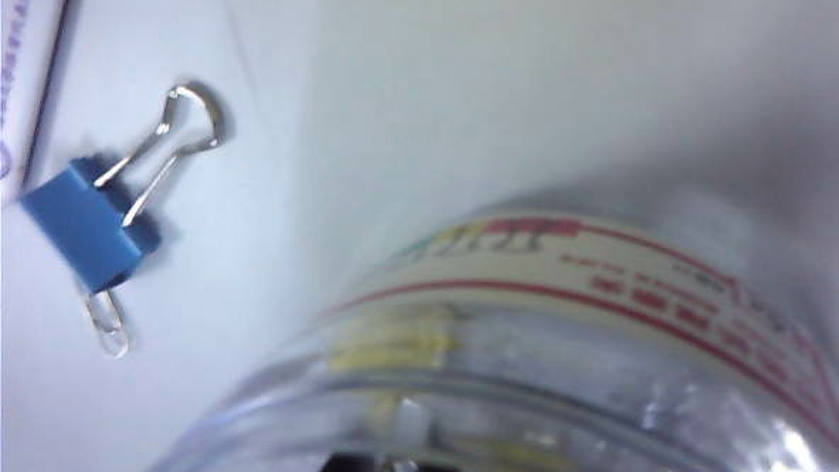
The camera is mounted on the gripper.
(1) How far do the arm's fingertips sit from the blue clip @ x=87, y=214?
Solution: about 8.8 centimeters
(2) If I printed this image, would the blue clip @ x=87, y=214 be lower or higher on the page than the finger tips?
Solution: higher
